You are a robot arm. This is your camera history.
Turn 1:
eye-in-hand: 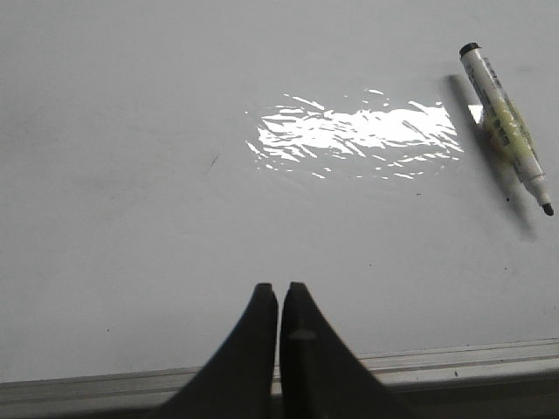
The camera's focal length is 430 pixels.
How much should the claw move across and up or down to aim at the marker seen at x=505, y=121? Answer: right by 15.3 cm, up by 1.4 cm
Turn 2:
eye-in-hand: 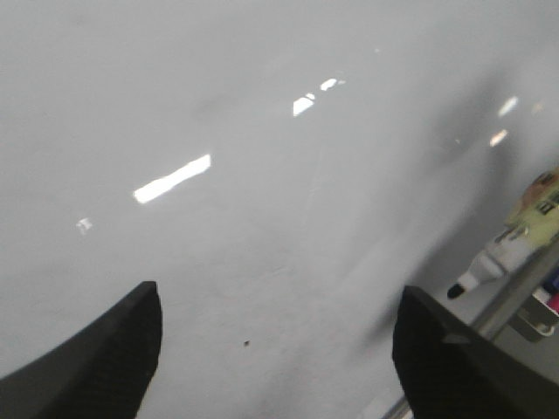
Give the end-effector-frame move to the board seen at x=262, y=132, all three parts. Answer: left by 0.7 cm, up by 2.4 cm, forward by 11.9 cm
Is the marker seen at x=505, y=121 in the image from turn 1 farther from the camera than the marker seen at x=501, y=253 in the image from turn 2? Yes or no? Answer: yes
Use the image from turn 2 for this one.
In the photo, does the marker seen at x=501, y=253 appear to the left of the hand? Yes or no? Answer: no
